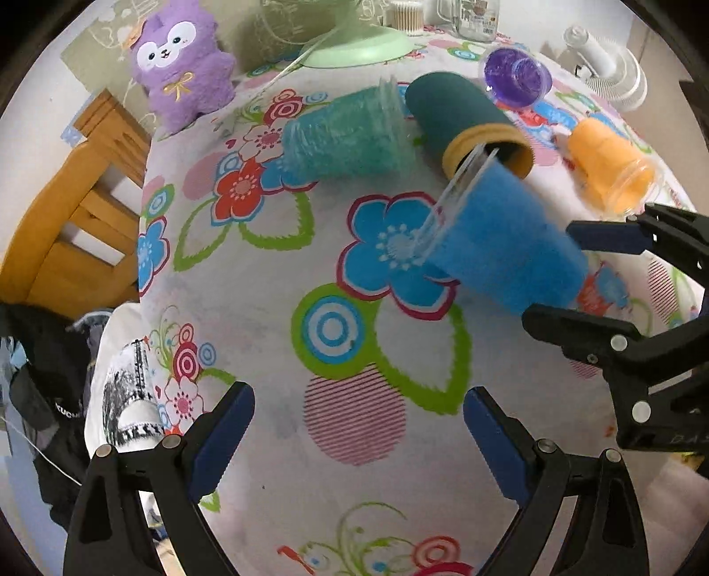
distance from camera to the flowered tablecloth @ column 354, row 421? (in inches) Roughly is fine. 6
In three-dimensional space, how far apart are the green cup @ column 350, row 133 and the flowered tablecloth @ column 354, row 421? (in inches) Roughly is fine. 7
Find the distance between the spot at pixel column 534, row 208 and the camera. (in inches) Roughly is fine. 4
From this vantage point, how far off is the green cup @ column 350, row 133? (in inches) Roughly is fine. 5
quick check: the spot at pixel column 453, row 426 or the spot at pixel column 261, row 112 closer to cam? spot at pixel column 453, row 426
